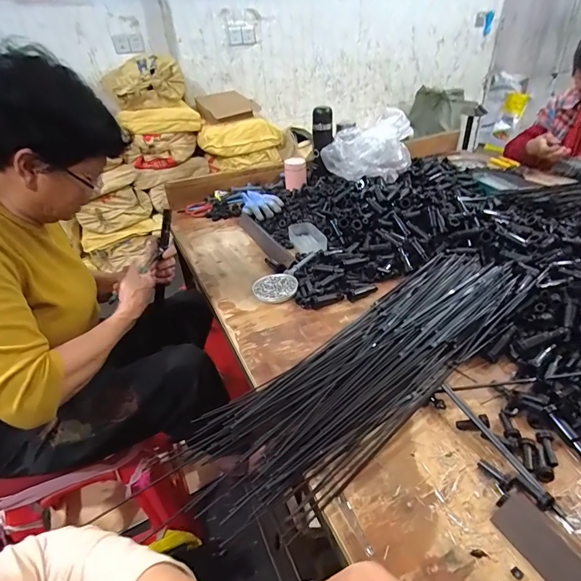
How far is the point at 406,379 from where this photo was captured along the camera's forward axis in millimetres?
498

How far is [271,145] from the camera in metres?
2.057

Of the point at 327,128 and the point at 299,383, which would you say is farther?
the point at 327,128

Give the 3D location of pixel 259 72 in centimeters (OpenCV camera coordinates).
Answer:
(-19.3, -134.9, 236.3)

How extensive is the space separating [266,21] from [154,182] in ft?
3.708

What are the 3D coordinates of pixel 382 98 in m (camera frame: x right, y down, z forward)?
(0.620, -1.285, 2.549)

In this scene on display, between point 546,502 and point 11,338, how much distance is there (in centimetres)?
69.6

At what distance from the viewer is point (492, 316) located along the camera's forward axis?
0.565 metres

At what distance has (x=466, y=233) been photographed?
77.3 centimetres

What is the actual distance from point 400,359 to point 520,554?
9.41 inches

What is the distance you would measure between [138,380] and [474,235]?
2.376 feet

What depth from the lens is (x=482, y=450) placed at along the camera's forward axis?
0.439m

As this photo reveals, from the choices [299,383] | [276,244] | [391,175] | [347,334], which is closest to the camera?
[299,383]

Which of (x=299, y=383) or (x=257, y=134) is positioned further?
(x=257, y=134)

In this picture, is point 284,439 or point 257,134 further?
point 257,134

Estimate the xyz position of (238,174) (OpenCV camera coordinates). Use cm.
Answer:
(-15.7, -34.6, 114.0)

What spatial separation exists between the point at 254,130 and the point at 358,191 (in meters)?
1.199

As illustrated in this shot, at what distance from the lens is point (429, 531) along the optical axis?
0.374 metres

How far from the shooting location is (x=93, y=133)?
63.7 cm

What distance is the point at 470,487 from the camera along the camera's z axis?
1.332 ft

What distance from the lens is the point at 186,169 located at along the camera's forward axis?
2.263m

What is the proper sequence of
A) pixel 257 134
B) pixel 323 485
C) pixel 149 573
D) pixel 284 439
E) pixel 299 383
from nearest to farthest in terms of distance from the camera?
pixel 149 573 < pixel 323 485 < pixel 284 439 < pixel 299 383 < pixel 257 134

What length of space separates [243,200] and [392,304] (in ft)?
2.041
